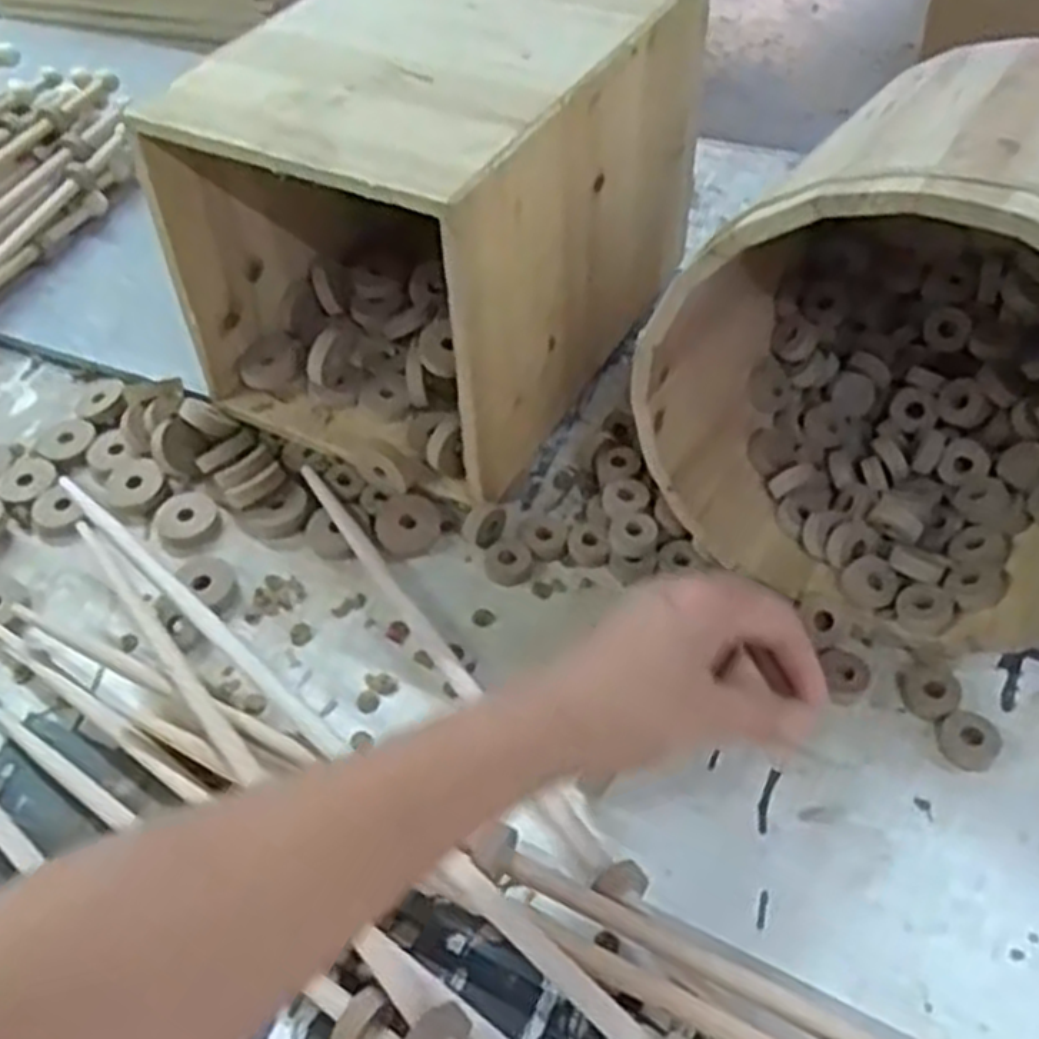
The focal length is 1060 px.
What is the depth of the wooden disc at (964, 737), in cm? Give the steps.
Edges: (936, 740), (1001, 740)
True size ~ 2.9 cm
Size in pixels = 1001 - 936 = 65 px
Depth = focal length * true size / size in pixels = 1060 * 2.9 / 65 = 47.3 cm
